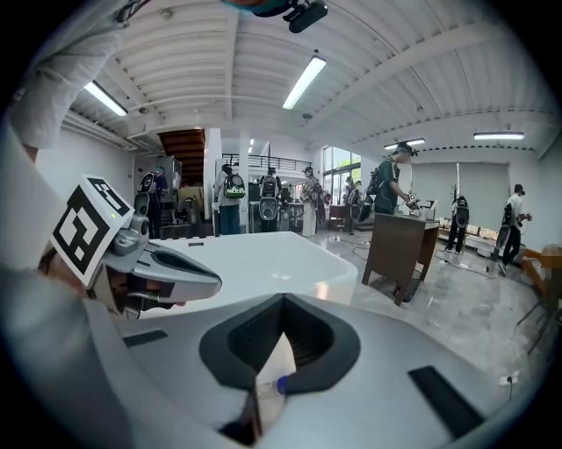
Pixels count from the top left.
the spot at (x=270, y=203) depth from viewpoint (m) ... 2.6
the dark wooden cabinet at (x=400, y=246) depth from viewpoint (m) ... 0.9
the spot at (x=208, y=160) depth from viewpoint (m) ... 2.8
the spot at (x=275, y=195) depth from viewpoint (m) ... 2.6
